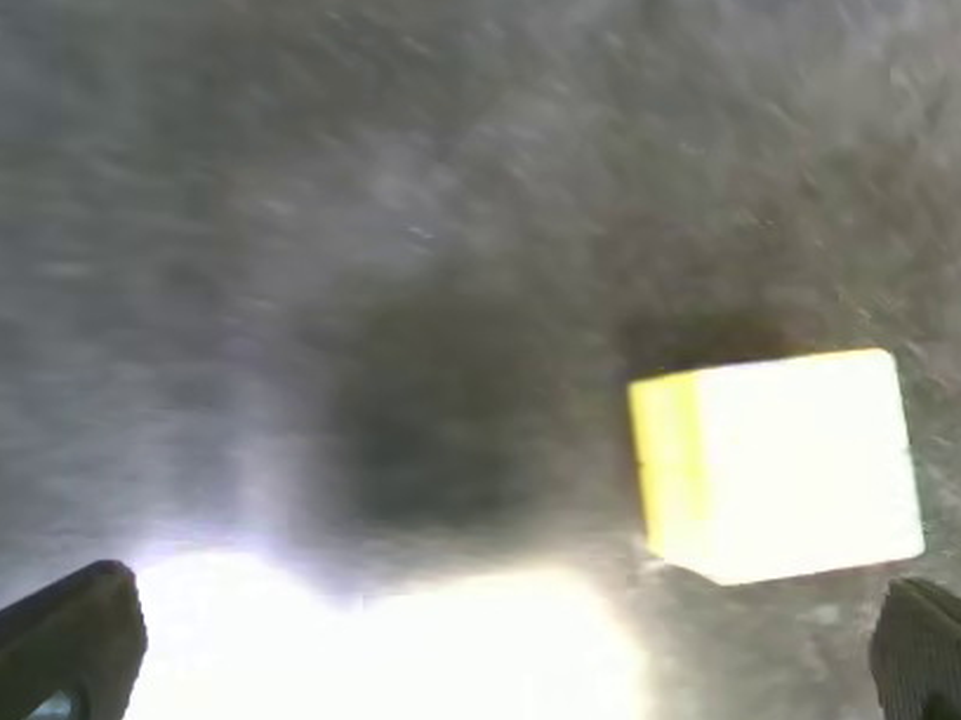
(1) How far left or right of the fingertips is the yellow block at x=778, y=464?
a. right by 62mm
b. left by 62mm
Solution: a
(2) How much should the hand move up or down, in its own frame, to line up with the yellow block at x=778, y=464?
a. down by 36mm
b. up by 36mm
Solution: a
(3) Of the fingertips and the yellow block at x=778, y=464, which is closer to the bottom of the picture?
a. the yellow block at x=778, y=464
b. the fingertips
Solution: b
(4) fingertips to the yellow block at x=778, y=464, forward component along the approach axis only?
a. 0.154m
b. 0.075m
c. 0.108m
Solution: b
